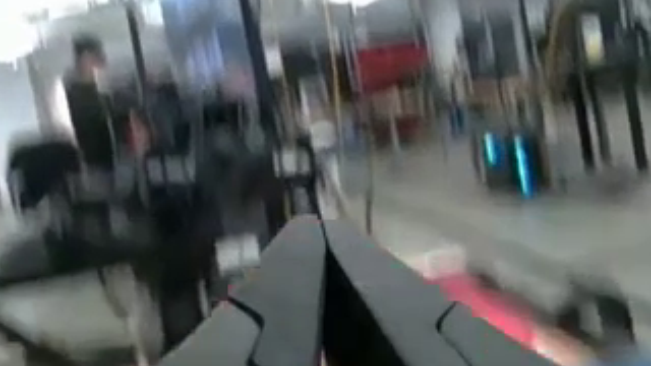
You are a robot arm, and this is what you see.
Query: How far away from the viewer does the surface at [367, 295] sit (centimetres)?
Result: 7.9 centimetres.
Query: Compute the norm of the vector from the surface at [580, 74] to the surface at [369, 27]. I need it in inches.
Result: 62.7 inches.
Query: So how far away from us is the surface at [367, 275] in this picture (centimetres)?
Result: 8.3 centimetres.
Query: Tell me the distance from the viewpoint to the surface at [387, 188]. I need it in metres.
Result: 5.490 metres.
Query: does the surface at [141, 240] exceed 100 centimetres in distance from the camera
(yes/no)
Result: No.
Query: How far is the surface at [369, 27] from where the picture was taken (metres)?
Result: 5.129 metres.
